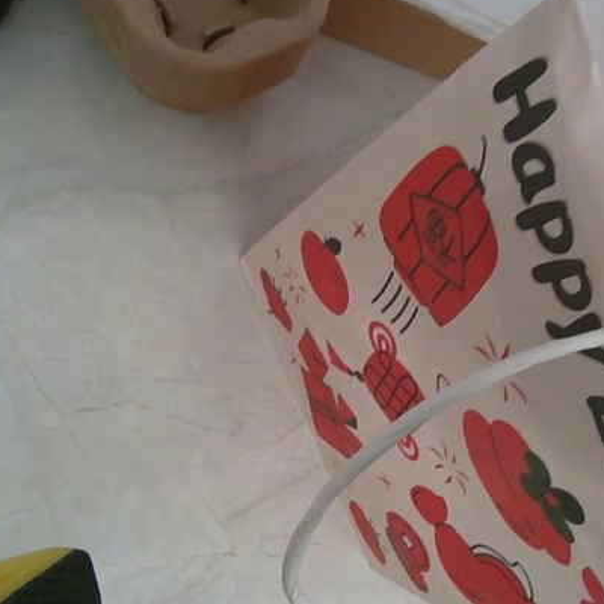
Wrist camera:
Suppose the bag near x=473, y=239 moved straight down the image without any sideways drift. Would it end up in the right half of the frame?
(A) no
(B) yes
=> B
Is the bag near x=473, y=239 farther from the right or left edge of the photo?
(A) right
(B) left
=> B
